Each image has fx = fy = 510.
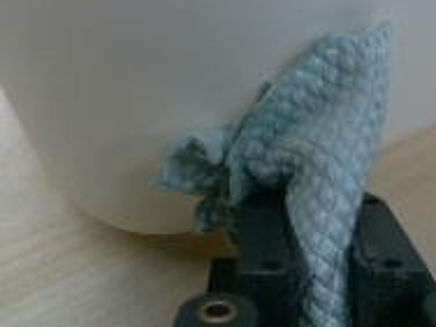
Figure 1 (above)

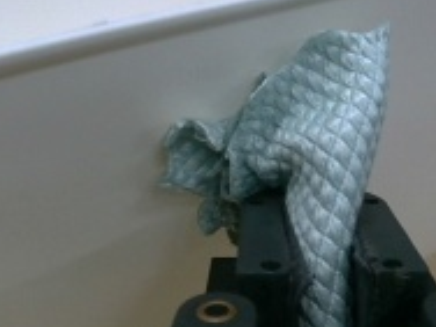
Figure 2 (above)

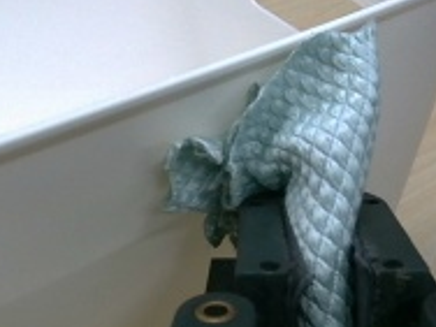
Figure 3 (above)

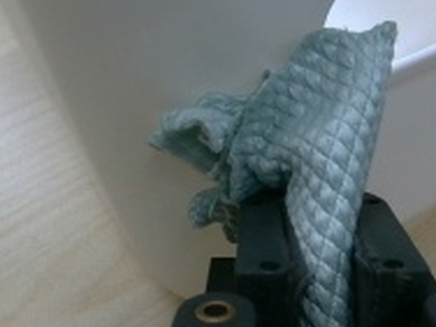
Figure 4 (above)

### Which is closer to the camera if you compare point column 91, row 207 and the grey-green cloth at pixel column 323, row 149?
The grey-green cloth at pixel column 323, row 149 is in front.

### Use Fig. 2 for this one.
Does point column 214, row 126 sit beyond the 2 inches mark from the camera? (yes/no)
yes

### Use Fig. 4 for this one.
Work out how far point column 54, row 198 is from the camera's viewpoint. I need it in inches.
The depth is 8.7 inches.

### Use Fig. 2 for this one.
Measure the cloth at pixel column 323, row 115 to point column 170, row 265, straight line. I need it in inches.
Looks like 2.3 inches.

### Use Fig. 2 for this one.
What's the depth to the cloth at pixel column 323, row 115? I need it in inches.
Estimated at 3.6 inches.

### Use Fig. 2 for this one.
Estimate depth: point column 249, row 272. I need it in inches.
I'd estimate 3.0 inches.

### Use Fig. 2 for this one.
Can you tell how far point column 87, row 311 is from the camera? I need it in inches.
That's 4.8 inches.

